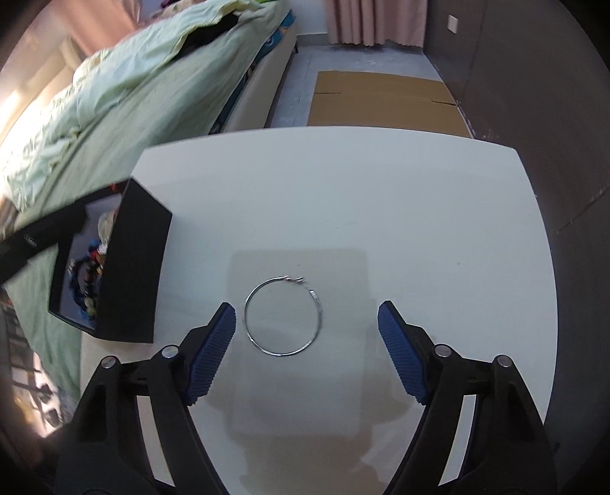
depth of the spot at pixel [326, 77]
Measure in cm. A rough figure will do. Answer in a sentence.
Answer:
The distance from the camera to the spot at pixel [326, 77] is 97 cm.
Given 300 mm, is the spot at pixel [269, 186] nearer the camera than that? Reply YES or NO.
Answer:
YES
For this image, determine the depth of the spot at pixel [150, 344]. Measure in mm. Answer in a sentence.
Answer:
The depth of the spot at pixel [150, 344] is 145 mm.
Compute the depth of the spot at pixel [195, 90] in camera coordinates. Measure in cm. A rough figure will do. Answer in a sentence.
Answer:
The distance between the lens and the spot at pixel [195, 90] is 34 cm.
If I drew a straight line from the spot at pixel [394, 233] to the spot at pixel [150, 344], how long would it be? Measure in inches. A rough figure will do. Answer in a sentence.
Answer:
Going straight from the spot at pixel [394, 233] to the spot at pixel [150, 344] covers 8 in.
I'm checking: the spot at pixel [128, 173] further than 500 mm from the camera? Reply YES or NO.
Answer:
NO
